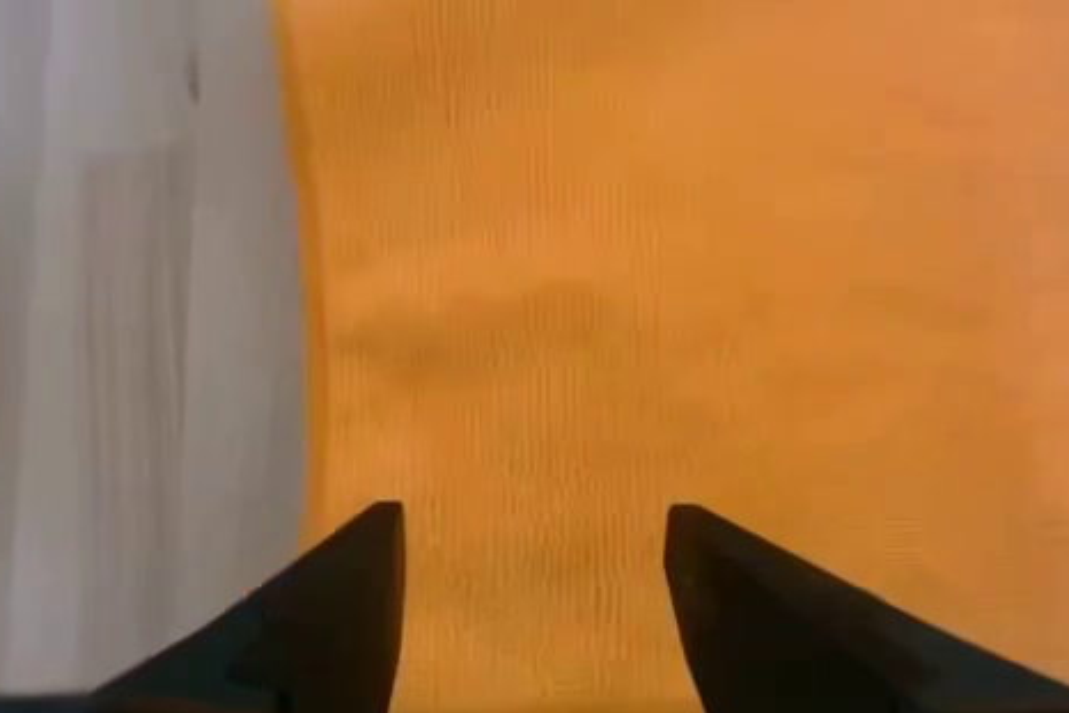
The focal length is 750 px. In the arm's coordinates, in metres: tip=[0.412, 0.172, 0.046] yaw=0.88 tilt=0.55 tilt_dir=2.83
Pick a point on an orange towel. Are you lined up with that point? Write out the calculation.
Orange towel: at (765, 255)
Spot straight below the gripper: (584, 536)
Offset right in the image ~ 0.041 m
Offset up in the image ~ 0.061 m
Image right, in the arm's axes = (cos(yaw), sin(yaw)) = (cos(0.88), sin(0.88)) = (0.637, 0.771)
Image up, in the arm's axes = (-sin(yaw), cos(yaw)) = (-0.771, 0.637)
Move = offset right * image right + offset up * image up = 0.041 * (0.637, 0.771) + 0.061 * (-0.771, 0.637) = (-0.021, 0.070) m
New position = tip + move = (0.412, 0.172) + (-0.021, 0.070) = (0.391, 0.242) m
Length of the move = sqrt((-0.021)**2 + 0.070**2) = 0.073 m
Lined up (within 0.02 m)? 0.073 >= 0.02, so no
